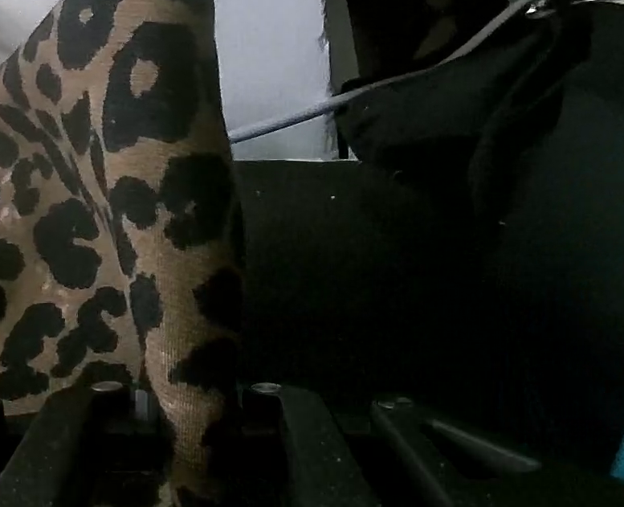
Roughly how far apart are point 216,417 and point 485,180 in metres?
0.213

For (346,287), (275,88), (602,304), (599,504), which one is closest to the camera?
(599,504)

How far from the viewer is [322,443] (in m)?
0.081

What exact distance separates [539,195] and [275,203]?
0.118 m

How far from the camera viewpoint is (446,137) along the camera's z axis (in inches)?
11.07

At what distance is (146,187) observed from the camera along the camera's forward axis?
0.081 metres

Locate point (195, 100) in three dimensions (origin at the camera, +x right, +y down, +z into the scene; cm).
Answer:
(-1.6, -2.2, 8.3)

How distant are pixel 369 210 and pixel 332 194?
18 mm

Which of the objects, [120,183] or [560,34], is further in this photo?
[560,34]

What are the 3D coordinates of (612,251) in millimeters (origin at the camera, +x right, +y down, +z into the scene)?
(117, 1, 211)

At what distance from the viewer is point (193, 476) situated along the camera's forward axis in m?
0.086

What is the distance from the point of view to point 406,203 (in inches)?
10.87

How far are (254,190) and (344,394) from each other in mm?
98

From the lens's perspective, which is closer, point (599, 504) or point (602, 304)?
point (599, 504)

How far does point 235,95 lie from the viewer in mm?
289

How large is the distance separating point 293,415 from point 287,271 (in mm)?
159

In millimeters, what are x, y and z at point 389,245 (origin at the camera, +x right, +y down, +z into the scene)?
(34, -3, 263)

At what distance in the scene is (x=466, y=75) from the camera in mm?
280

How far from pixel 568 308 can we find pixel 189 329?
18.7cm

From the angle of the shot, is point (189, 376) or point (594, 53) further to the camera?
point (594, 53)

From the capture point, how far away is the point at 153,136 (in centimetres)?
8.1

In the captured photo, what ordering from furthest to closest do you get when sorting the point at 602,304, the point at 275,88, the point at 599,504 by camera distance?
the point at 275,88 > the point at 602,304 > the point at 599,504

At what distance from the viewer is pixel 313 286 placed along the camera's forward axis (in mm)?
246
